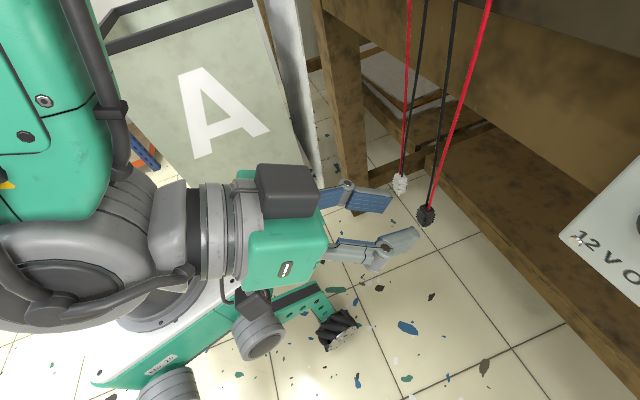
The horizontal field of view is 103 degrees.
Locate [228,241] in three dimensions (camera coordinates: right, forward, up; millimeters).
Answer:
(-52, 147, -24)

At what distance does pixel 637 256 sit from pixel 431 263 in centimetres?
76.9

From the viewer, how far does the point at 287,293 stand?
555mm

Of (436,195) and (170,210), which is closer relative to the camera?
(170,210)

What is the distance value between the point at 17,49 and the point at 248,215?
0.102 m

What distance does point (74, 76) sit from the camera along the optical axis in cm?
8.4

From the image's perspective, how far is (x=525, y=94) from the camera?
0.172 metres

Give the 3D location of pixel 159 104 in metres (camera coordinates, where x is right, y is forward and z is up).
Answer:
(-0.442, 0.710, 0.263)

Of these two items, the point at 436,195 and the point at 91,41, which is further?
the point at 436,195

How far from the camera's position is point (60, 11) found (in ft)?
0.266

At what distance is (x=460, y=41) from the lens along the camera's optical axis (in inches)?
8.12

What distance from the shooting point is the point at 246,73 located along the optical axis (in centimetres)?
72.7

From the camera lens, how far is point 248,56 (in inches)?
27.51

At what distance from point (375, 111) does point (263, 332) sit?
0.976 m

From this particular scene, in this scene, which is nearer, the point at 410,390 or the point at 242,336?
the point at 242,336

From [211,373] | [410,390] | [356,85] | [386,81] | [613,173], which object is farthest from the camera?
[386,81]

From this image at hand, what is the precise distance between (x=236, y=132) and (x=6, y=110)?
31.81 inches

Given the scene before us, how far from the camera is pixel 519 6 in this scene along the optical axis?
0.108 metres

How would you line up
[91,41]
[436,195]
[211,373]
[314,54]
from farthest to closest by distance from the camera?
[314,54], [436,195], [211,373], [91,41]

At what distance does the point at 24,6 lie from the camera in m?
0.069

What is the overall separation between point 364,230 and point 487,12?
85.6 cm

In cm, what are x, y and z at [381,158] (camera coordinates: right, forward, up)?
(27.5, 115.3, 18.5)

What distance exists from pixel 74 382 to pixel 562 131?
4.204 ft
